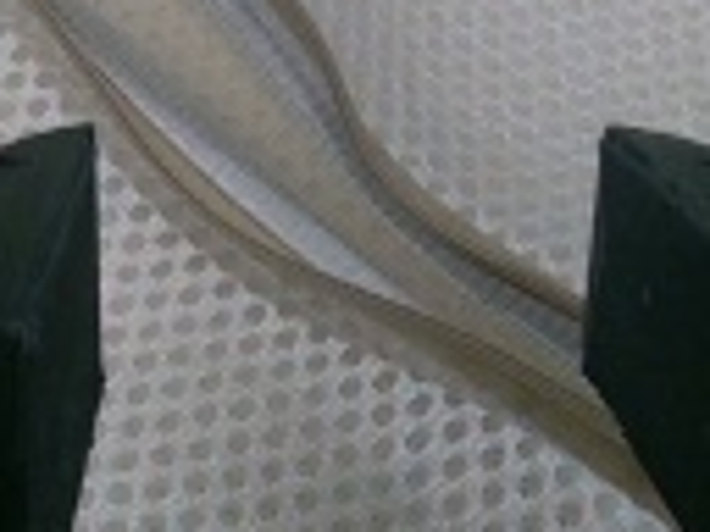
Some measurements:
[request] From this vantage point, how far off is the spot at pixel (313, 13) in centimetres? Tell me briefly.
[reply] Around 16.2cm.
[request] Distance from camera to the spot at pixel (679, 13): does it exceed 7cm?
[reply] Yes
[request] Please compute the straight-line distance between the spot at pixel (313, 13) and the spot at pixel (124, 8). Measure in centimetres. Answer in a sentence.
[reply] I get 2.6cm.
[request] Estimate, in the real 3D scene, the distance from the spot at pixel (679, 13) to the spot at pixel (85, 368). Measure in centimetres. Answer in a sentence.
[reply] They're about 11.2cm apart.
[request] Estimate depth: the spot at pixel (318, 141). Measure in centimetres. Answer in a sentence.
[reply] I'd estimate 15.5cm.
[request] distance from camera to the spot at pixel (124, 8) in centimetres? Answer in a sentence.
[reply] I'd say 15.9cm.
